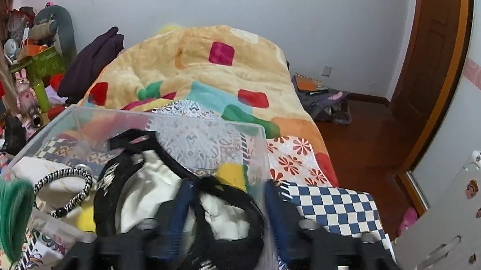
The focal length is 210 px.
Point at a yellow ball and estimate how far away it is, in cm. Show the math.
Location: (232, 175)
Endpoints: (217, 168), (246, 179)
Apparent size = √((246 − 217)² + (179 − 168)²) = 31 px
Real size ≈ 3.1 cm
Depth = focal length × real size / apparent size = 210 × 3.1 / 31 = 21.0 cm
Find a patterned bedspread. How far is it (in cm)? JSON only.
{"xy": [325, 208], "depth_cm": 21.7}
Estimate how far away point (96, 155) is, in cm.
25.8
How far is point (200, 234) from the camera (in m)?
0.09
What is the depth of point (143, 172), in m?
0.13
